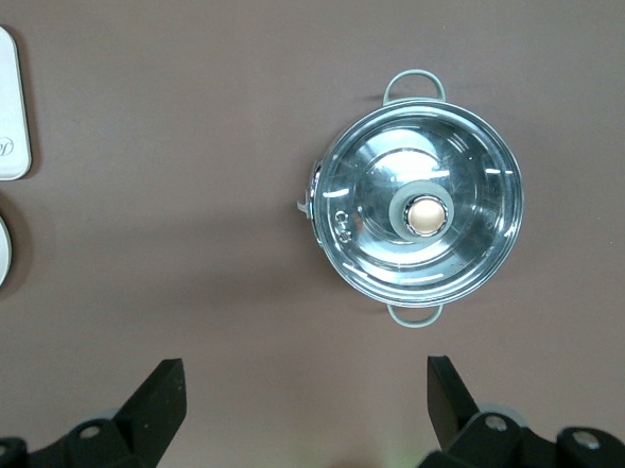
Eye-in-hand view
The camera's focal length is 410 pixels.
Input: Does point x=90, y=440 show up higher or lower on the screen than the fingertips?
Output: Point x=90, y=440 is lower in the shot.
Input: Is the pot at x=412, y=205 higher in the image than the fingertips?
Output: Yes.
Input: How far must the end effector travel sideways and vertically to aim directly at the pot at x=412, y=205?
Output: The gripper is lined up with the pot at x=412, y=205 once it moves 9.5 cm to the right and 3.9 cm up.
